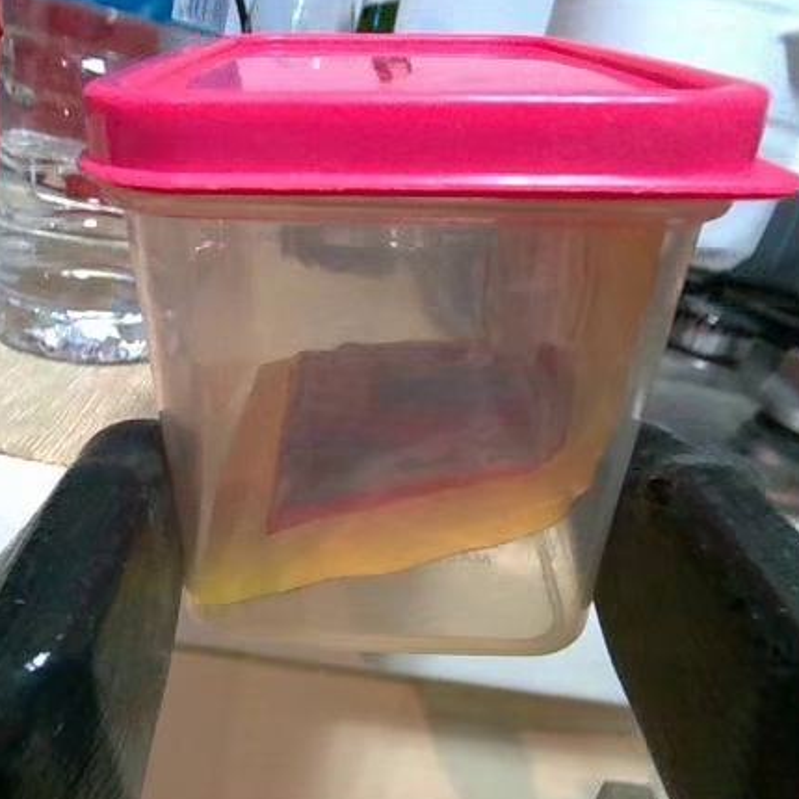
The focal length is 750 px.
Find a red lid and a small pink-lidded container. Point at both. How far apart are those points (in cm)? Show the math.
Red lid: pixel (242, 116), depth ≈ 6.1 cm
Small pink-lidded container: pixel (313, 205), depth ≈ 6.6 cm
Difference in the image plane ≈ 0.8 cm
Depth difference = 6.6 − 6.1 = 0.5 cm
Straight-line distance = √(difference in the image plane² + depth difference²) = √(0.8² + 0.5²) = 0.9 cm
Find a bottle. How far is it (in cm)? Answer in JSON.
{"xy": [86, 13], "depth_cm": 18.6}
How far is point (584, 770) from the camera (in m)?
0.198
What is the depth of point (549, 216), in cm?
6.6
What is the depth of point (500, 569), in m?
0.090
